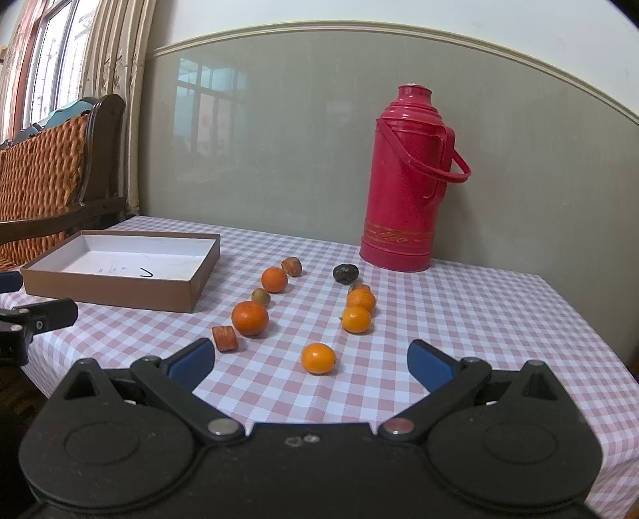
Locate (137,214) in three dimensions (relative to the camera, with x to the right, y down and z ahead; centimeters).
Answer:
(-56.2, -18.1, 82.1)

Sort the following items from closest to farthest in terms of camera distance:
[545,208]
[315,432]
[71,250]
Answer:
1. [315,432]
2. [71,250]
3. [545,208]

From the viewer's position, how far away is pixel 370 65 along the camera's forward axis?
559 mm

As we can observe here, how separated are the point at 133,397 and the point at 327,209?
66.4 centimetres

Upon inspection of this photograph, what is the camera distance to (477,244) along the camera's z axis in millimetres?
636

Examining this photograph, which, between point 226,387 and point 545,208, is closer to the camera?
point 226,387

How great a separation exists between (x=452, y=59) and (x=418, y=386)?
683 millimetres

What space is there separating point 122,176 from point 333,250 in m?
0.699

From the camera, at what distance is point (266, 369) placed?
11.00 inches

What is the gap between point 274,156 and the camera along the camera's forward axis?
2.268 ft

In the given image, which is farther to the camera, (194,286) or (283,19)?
(283,19)

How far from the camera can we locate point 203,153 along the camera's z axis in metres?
0.733

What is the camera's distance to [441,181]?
0.462 meters

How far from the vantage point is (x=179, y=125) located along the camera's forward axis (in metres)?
0.722

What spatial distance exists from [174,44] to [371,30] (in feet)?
1.897

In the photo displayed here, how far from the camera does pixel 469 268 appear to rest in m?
0.606

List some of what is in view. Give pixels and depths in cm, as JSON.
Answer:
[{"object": "red thermos", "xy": [407, 200], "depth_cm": 51.1}, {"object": "checked tablecloth", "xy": [459, 319], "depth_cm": 39.5}, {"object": "fruits", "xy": [250, 317], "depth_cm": 31.4}]

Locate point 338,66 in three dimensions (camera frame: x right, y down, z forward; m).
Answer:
(0.058, -0.479, 0.578)
